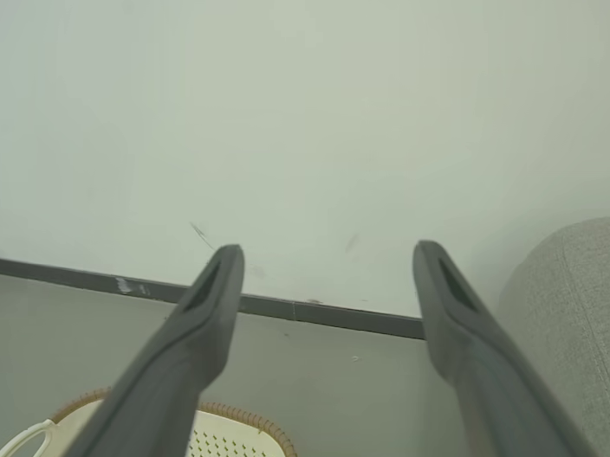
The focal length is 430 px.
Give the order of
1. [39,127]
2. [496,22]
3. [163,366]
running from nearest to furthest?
[163,366] → [496,22] → [39,127]

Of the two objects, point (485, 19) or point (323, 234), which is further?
point (323, 234)

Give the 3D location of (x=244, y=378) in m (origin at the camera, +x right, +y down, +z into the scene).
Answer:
(-0.095, 0.238, 0.676)

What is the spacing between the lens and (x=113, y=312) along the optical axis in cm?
82.1

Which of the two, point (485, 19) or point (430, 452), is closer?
point (485, 19)

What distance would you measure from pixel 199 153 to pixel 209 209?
0.097m

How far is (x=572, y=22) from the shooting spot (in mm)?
416

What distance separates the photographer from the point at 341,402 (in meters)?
0.631

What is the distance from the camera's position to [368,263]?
0.655 metres

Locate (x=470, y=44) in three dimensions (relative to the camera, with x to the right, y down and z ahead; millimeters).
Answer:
(173, -192, 454)

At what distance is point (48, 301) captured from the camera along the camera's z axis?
858 millimetres

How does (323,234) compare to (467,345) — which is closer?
(467,345)

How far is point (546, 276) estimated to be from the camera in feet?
1.237

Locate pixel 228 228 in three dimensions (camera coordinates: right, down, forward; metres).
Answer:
(-0.122, 0.001, 0.694)

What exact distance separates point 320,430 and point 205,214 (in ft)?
1.203

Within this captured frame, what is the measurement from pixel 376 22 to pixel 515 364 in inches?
18.34

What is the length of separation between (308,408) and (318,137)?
0.388m

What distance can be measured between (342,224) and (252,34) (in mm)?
277

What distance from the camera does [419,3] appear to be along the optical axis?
447 mm

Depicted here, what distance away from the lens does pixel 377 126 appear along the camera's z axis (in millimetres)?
533

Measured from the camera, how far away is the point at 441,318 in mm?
87

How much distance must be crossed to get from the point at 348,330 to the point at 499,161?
0.380 metres

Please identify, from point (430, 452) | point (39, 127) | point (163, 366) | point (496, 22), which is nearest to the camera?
point (163, 366)
